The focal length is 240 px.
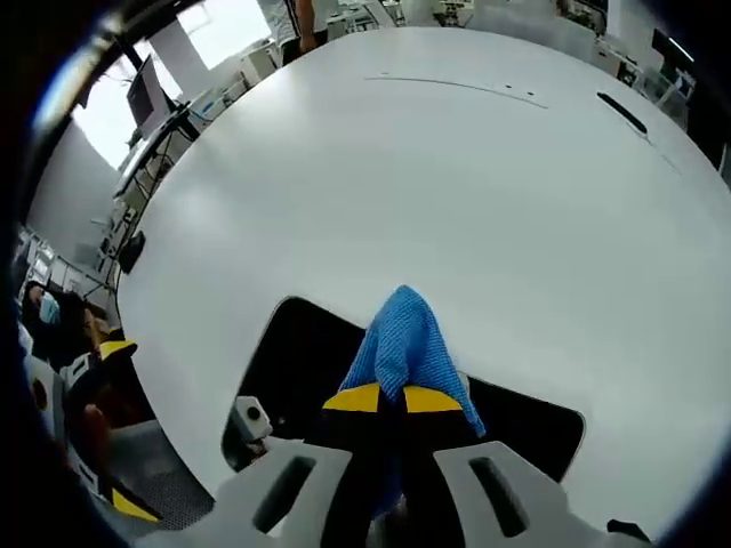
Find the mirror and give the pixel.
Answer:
[297,360]

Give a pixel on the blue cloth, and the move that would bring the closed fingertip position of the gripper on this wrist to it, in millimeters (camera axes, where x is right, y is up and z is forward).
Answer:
[402, 343], offset (0, 26, -26)

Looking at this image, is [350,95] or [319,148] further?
[350,95]

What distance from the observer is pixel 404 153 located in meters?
0.201

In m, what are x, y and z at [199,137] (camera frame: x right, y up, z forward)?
(-0.512, 0.399, 0.458)

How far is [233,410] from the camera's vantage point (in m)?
0.142

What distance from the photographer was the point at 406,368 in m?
0.097

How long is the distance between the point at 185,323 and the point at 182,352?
0.101 feet

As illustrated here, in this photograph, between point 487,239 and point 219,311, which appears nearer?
point 487,239

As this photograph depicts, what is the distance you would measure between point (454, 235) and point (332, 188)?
11.3 centimetres

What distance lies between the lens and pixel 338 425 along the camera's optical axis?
0.068 meters

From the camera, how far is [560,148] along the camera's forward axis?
171 millimetres

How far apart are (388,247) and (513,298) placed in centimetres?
9.1

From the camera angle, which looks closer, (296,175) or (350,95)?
(296,175)

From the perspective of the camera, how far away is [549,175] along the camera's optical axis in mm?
162

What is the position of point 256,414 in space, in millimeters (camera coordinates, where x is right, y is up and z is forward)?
(-89, -102, 138)

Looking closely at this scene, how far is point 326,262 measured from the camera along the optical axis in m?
0.173

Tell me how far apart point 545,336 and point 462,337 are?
0.187ft

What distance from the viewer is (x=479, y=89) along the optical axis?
231 millimetres
